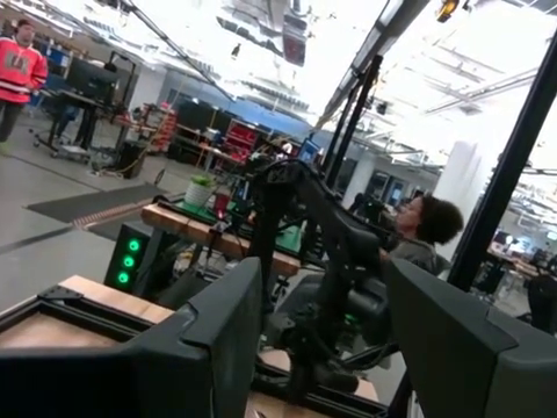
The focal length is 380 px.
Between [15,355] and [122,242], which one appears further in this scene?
[122,242]

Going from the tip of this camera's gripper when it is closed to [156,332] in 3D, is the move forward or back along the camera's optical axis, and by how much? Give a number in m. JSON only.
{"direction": "back", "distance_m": 0.043}

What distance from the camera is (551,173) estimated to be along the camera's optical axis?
460.1cm

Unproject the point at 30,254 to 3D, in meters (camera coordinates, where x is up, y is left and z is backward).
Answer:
(-0.331, 1.779, -2.783)

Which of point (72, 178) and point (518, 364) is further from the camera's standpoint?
point (72, 178)

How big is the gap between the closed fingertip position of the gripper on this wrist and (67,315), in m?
0.78

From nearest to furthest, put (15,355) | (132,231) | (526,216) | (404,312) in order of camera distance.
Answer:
(15,355) < (404,312) < (132,231) < (526,216)

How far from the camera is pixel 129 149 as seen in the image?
5743 mm

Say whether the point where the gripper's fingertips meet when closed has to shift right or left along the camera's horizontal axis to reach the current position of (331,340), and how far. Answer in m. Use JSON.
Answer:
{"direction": "right", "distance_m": 0.080}

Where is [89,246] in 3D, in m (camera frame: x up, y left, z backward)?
(-0.321, 1.595, -3.265)

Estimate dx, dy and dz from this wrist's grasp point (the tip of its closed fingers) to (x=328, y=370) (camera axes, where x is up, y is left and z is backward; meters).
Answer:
(-0.291, -0.081, -0.604)

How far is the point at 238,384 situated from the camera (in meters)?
0.08

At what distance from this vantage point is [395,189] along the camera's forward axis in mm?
5342

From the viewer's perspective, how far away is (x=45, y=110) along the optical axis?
5.70m

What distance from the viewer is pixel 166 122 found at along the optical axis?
18.745 ft

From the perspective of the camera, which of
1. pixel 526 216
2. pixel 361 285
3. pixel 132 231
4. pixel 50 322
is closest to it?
pixel 361 285

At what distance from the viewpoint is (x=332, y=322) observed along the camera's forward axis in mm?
668

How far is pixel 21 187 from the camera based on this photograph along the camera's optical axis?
13.242 ft

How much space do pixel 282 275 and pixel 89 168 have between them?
4859 millimetres

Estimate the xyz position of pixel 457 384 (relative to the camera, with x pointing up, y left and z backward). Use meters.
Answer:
(-0.033, -0.034, -0.068)

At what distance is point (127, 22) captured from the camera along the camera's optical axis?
5513 mm

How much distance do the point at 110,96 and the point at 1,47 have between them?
4.694 ft

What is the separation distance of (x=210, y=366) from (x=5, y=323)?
2.516 feet

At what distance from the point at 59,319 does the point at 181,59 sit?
215.91 inches

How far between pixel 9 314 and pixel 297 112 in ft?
17.07

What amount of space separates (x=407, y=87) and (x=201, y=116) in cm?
301.9

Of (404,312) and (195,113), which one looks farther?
(195,113)
